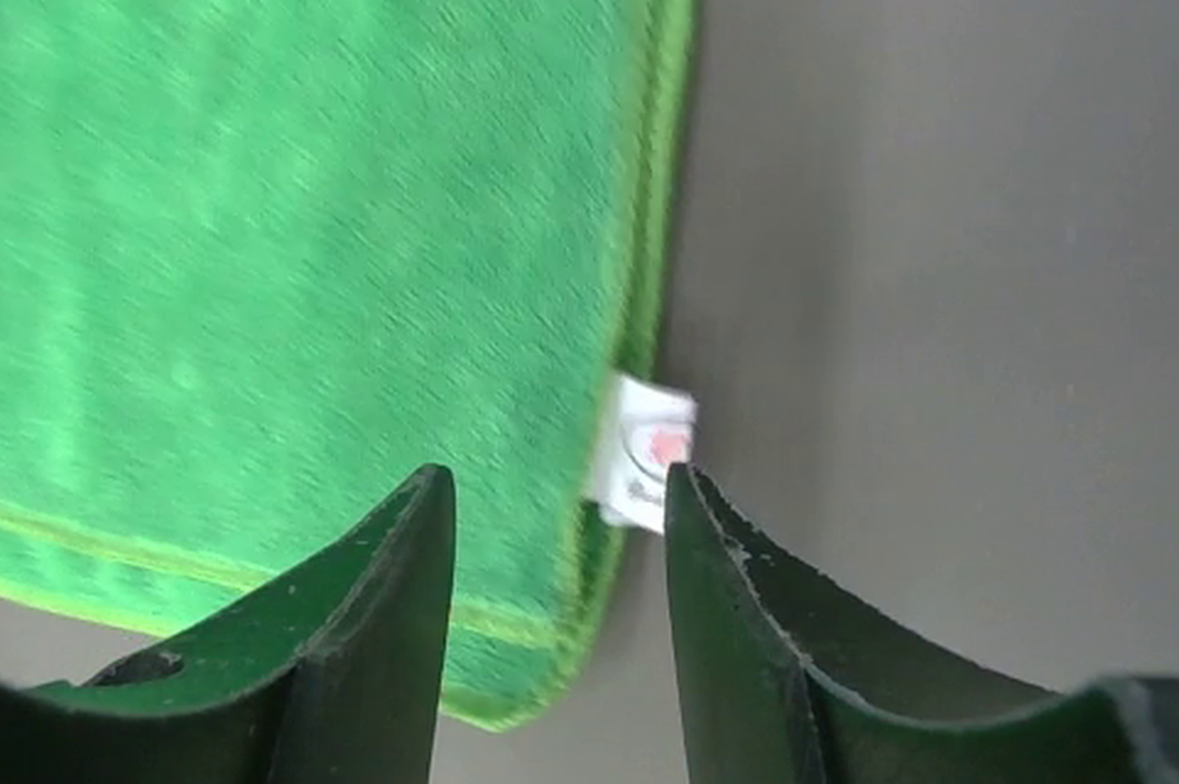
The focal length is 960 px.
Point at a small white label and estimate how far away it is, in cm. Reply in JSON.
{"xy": [645, 425], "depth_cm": 16.7}
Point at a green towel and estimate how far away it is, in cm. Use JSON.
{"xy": [243, 86], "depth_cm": 17.8}
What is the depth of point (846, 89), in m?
0.153
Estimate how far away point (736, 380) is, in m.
0.167
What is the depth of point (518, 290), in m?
0.171
